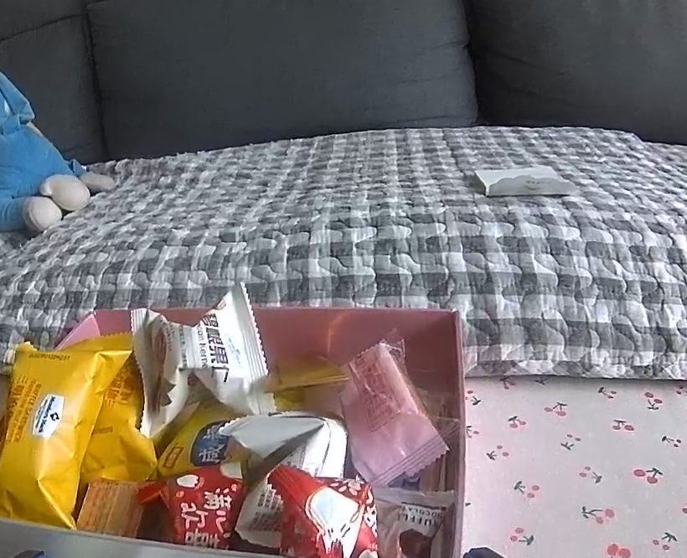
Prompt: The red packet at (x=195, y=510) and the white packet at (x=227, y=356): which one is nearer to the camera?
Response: red packet

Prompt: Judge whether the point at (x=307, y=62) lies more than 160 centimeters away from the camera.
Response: no

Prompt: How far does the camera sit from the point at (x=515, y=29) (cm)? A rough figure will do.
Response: 83

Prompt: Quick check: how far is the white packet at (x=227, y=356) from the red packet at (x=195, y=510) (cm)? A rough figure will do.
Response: 9

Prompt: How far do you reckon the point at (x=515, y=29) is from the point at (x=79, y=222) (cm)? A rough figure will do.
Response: 64

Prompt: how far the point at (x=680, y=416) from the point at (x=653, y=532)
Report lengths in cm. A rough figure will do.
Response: 11

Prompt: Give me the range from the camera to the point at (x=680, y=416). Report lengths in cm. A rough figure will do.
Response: 35

